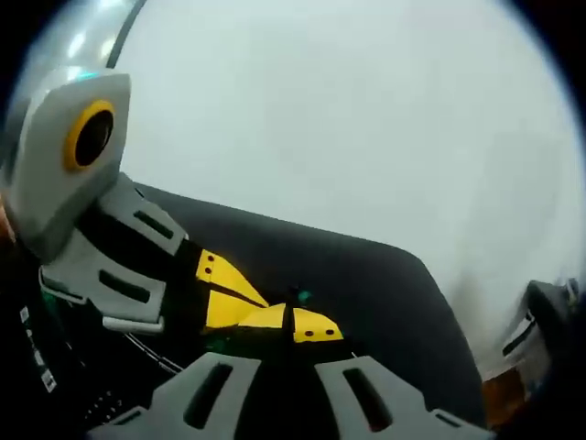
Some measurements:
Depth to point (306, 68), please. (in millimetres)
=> 297
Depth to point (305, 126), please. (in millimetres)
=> 338
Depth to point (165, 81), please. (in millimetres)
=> 367
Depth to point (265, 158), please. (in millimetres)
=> 377
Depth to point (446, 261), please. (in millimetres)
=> 342
